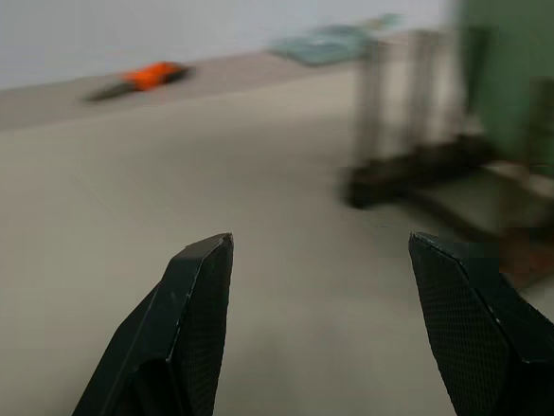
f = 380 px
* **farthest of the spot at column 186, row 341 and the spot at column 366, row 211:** spot at column 366, row 211
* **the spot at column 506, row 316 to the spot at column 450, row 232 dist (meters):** 0.146
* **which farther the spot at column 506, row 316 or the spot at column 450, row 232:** spot at column 450, row 232
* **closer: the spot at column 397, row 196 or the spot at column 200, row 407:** spot at column 200, row 407
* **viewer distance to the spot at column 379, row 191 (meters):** 0.229
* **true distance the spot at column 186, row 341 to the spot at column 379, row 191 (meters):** 0.185
